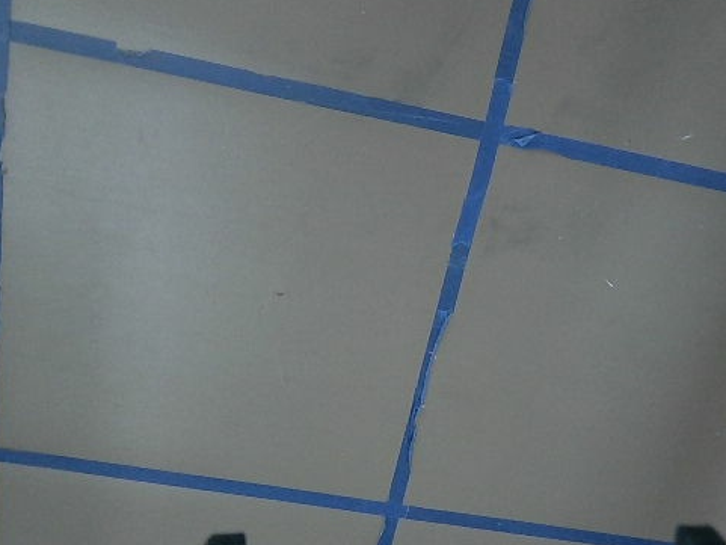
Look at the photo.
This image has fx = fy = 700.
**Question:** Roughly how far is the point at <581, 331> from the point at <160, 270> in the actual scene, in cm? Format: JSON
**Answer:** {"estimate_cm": 23.6}

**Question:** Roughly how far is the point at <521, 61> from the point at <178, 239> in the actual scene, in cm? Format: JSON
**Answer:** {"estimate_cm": 19.8}

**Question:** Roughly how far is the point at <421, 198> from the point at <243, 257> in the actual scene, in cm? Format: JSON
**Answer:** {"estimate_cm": 10.0}

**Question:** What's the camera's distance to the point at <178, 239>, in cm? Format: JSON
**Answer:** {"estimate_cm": 37.6}

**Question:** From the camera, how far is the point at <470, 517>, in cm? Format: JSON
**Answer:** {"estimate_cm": 43.5}

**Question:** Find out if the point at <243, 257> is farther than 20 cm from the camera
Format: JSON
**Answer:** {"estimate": true}

